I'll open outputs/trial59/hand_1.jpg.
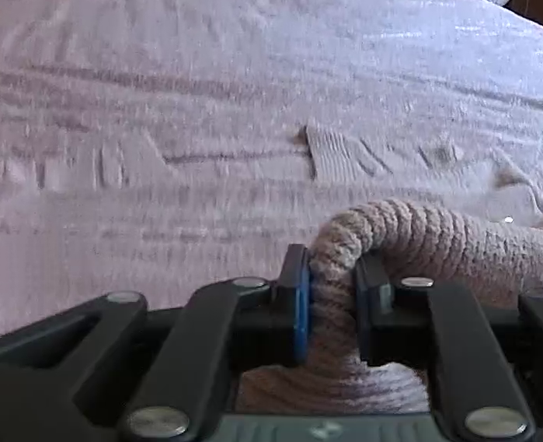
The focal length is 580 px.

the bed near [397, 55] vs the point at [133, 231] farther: The bed near [397, 55]
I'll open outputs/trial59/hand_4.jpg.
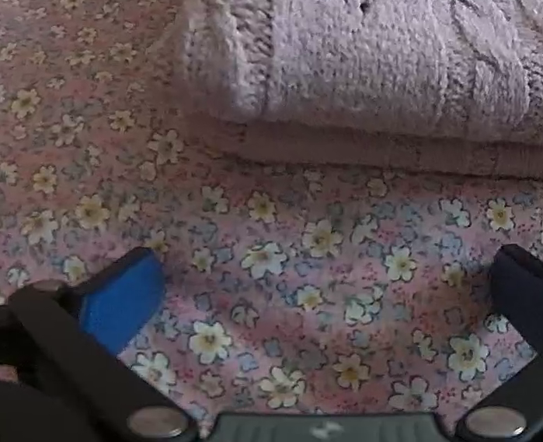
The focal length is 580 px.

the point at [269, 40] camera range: 12.2 centimeters
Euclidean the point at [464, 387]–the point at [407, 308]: 2.6 centimeters
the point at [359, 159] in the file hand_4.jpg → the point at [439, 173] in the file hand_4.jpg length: 2.6 centimeters
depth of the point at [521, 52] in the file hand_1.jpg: 94.3 centimeters
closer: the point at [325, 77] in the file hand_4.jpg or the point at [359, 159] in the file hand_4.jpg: The point at [325, 77] in the file hand_4.jpg
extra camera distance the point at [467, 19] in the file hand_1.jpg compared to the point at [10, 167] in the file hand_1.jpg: 71.1 centimeters
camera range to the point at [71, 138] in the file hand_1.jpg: 48.9 centimeters
